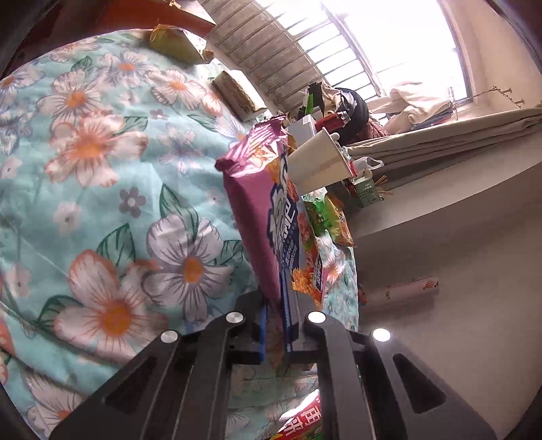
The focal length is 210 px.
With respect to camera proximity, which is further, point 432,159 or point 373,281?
point 373,281

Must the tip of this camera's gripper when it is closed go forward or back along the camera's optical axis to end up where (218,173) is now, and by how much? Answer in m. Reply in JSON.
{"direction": "forward", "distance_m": 0.050}

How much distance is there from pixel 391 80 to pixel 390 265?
1861 millimetres

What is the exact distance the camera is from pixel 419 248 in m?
1.32

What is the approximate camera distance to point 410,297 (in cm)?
119.4

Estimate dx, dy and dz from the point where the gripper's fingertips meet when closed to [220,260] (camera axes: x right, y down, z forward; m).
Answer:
(-0.039, -0.010, 0.025)

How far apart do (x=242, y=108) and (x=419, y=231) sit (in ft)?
4.61

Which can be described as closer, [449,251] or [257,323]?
[257,323]

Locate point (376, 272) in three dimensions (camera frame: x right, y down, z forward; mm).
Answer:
(914, 386, 1615)

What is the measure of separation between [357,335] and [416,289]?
1.52 m

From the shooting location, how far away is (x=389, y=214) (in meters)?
1.20

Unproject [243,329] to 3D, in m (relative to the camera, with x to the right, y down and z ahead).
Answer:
(-0.011, 0.040, 0.075)

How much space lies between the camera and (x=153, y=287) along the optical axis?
0.354 ft

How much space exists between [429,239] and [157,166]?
5.494 ft

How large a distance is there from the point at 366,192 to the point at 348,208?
15.0 cm

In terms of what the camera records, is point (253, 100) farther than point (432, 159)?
No

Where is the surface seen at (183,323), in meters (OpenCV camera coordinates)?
(-0.056, 0.061, 0.115)

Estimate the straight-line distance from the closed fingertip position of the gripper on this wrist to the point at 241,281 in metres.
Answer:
0.04

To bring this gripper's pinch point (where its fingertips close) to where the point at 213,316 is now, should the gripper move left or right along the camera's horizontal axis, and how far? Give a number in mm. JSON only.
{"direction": "left", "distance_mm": 40}

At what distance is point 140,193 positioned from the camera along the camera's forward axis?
4.55 inches

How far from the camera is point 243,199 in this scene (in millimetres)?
78

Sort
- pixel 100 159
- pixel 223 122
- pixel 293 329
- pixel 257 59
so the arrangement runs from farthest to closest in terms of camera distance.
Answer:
pixel 257 59, pixel 223 122, pixel 100 159, pixel 293 329

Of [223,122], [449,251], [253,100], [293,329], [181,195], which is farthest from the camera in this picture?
[449,251]

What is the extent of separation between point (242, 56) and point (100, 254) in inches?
85.99

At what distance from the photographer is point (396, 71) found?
1.45m

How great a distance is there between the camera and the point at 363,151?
117.0 cm

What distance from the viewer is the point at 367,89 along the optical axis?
1.62 m
